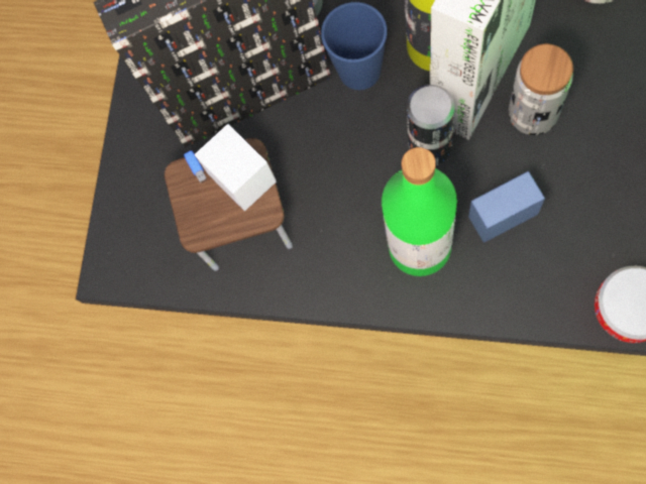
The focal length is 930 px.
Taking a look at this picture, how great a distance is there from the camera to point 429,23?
3.482 feet

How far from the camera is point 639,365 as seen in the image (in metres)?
1.686

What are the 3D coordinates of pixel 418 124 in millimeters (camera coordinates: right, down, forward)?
(105, -130, 1027)

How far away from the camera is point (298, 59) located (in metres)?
1.110

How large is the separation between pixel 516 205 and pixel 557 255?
0.097m

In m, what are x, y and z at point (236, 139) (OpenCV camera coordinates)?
(-0.091, -0.108, 0.982)

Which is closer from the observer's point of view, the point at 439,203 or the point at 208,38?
the point at 439,203

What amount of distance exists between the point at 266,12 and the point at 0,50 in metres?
1.190

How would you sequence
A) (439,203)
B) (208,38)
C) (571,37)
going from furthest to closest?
(571,37) → (208,38) → (439,203)

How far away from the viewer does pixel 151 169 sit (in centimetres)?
118.8

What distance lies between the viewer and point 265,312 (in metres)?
1.126

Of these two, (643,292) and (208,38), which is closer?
(208,38)

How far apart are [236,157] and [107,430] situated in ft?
3.123

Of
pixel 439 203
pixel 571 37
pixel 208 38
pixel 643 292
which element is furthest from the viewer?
pixel 571 37

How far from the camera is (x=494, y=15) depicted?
35.11 inches

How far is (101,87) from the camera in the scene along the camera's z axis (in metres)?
1.940

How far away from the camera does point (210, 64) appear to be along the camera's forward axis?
3.375ft

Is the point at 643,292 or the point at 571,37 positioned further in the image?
the point at 571,37

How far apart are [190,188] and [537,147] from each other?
42.7 cm

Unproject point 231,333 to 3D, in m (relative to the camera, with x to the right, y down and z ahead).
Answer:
(-0.174, 0.174, 1.781)

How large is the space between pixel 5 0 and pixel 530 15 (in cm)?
130.0

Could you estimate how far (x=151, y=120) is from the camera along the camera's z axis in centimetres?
120.5

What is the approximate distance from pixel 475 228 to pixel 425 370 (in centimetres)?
65.5
